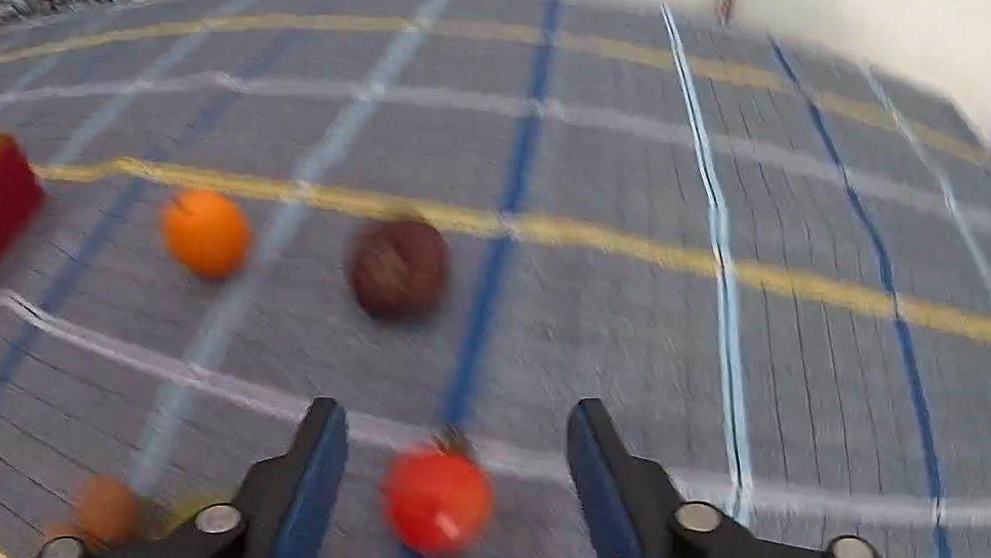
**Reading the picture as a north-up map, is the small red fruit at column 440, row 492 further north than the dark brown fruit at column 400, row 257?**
no

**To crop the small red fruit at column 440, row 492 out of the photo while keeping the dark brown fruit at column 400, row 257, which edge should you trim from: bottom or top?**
bottom

